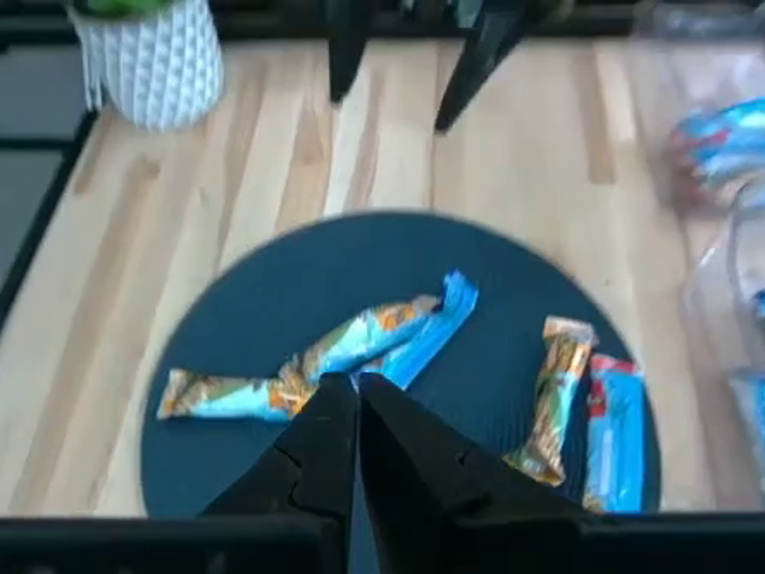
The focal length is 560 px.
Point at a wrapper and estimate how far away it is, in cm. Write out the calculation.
Pixel: (615, 402)
Edges: (590, 432), (643, 435)
Size in the image = √((643 − 590)² + (435 − 432)²) = 53 px
Physical size ≈ 3.4 cm
Distance = focal length × physical size ÷ size in the image = 560 × 3.4 ÷ 53 = 35.9 cm
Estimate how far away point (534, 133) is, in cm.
54.6
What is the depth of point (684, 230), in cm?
47.2
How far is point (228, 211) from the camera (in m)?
0.540
